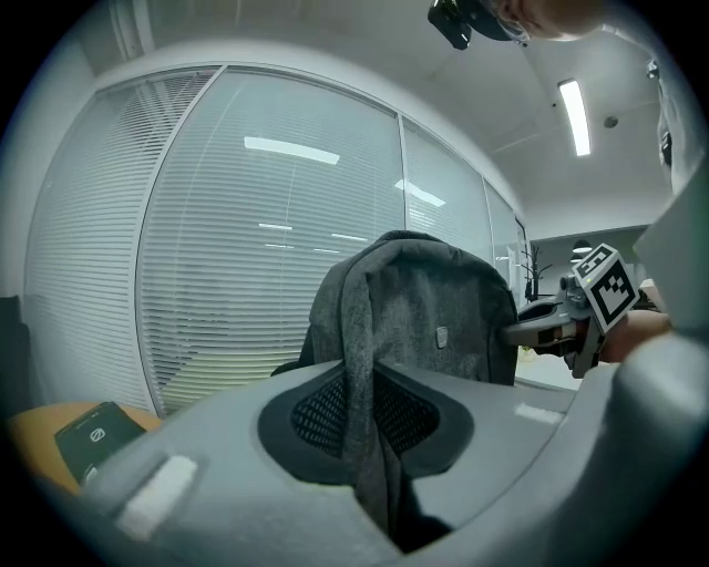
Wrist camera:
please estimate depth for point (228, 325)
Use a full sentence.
Looking through the camera, point (228, 325) is about 462 millimeters away.
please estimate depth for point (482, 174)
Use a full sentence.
Looking through the camera, point (482, 174) is about 1290 millimeters away.
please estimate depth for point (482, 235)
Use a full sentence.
Looking through the camera, point (482, 235) is about 1156 millimeters away.
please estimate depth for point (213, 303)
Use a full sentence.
Looking through the camera, point (213, 303) is about 442 millimeters away.
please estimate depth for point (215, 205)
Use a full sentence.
Looking through the camera, point (215, 205) is about 442 millimeters away.
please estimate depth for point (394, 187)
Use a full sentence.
Looking through the camera, point (394, 187) is about 766 millimeters away.
